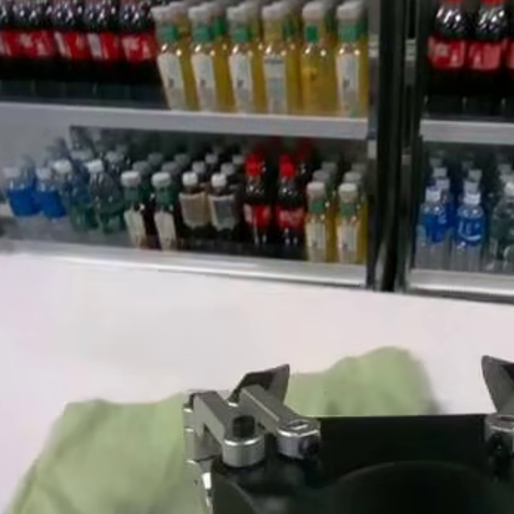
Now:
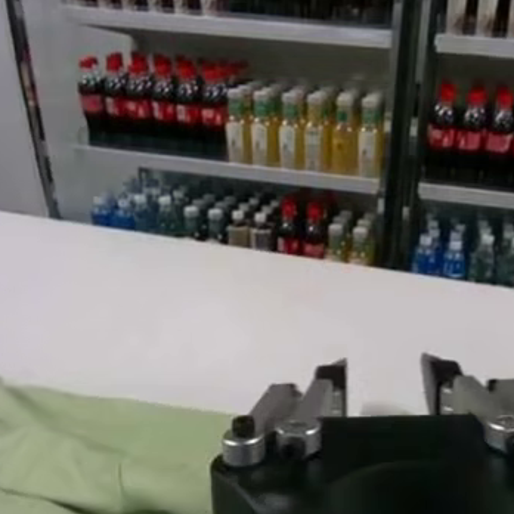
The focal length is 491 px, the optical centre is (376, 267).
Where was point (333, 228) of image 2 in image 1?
[313, 187]
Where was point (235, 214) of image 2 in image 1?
[186, 179]
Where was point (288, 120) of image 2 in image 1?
[240, 45]
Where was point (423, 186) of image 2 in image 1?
[426, 124]
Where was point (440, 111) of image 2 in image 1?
[445, 17]
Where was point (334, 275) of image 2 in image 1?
[293, 317]
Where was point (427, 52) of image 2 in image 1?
out of view
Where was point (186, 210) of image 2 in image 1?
[124, 177]
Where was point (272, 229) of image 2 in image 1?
[236, 194]
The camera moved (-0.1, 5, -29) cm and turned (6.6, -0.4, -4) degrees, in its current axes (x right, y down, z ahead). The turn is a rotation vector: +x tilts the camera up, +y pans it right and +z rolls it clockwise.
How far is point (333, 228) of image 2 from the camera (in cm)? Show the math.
Same point in image 1: (313, 187)
Lens distortion: small
Corrected for the turn = (313, 187) rotated by (-6.6, 0.4, 4) degrees = (321, 240)
Parallax in x = 321 − 333 = -12 px
Pixels from centre = 321 − 376 = -55 px
Depth = (focal length × move right − pixels from centre × move ahead) / parallax = (491 × (-0.1) − (-55) × (-29)) / (-12) = (-49.1 − 1595) / (-12) = -1644.1 / (-12) = 137.0 cm
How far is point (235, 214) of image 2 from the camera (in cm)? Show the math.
Same point in image 1: (186, 179)
Lens distortion: small
Corrected for the turn = (186, 179) rotated by (-6.6, 0.4, 4) degrees = (197, 224)
Parallax in x = 197 − 235 = -38 px
Pixels from centre = 197 − 376 = -179 px
Depth = (focal length × move right − pixels from centre × move ahead) / parallax = (491 × (-0.1) − (-179) × (-29)) / (-38) = (-49.1 − 5191) / (-38) = -5240.1 / (-38) = 137.9 cm
